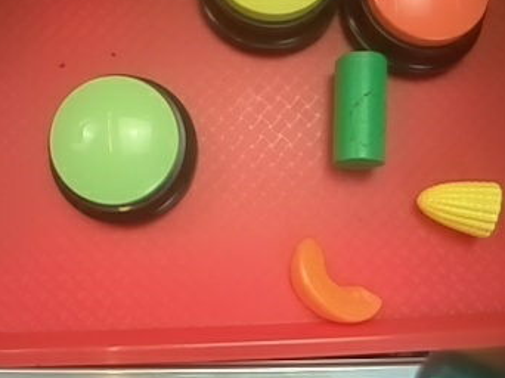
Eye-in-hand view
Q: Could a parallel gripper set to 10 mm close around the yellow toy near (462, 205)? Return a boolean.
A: false
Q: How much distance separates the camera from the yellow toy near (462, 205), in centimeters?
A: The yellow toy near (462, 205) sits about 27.2 cm away.
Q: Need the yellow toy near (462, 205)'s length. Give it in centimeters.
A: It's about 4.4 cm long.
